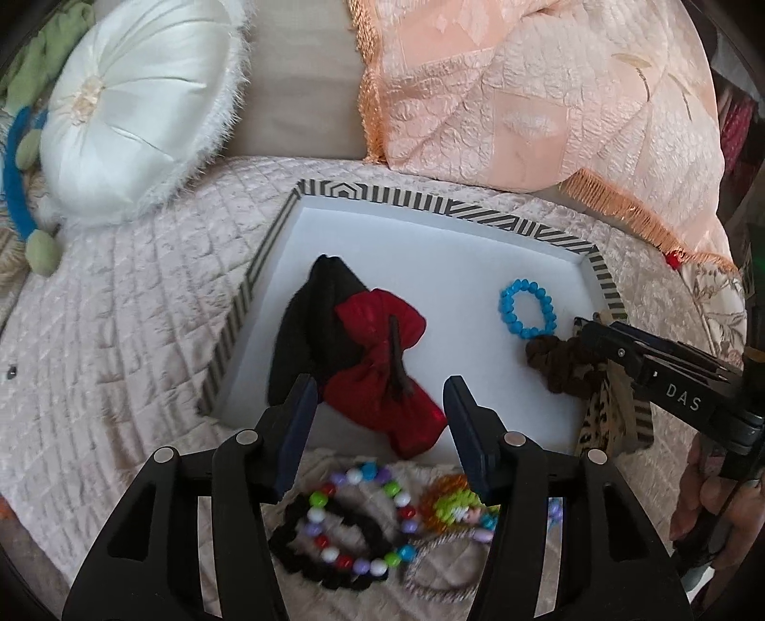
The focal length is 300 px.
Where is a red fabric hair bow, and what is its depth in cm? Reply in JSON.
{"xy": [376, 393], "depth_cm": 15.1}
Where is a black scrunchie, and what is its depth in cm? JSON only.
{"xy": [299, 512], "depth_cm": 13.1}
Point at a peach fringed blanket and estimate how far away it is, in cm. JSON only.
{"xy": [527, 95], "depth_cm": 25.9}
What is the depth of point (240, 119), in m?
0.337
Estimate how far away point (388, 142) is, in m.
0.339
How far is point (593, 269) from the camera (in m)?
0.263
